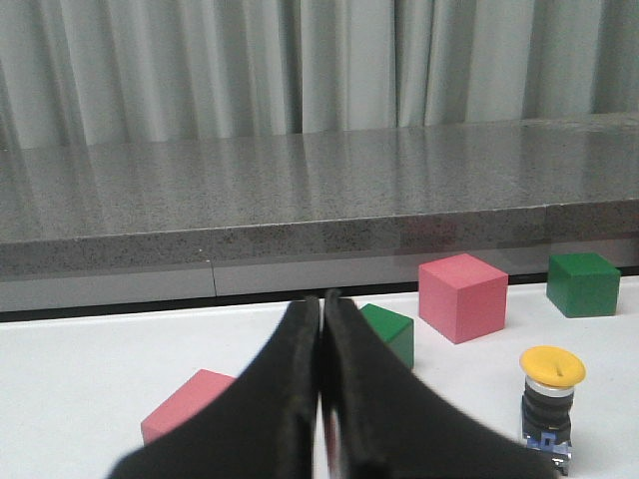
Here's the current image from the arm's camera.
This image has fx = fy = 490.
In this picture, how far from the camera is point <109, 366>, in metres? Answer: 0.467 m
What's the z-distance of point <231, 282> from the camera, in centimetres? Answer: 56.6 cm
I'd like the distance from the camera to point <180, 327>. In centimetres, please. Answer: 52.4 cm
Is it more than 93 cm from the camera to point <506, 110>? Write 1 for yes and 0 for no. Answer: 1
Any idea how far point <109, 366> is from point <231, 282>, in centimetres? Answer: 15.3 cm
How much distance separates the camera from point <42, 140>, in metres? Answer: 1.133 m
